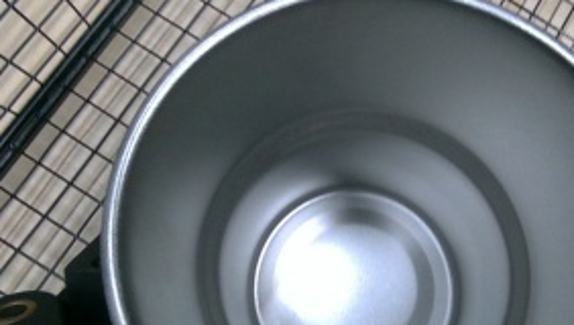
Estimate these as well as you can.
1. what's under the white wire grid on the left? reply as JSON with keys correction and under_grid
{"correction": "the wire grid is black, not white", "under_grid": "light brown streaked surface, looks like wood"}
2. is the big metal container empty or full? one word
Empty
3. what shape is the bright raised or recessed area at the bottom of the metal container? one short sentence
It's circular.
4. Please give distance of the empty steel cup at <361, 277> from the surface at <544, 317>. Report lengths in cm. Just the number.
4.0
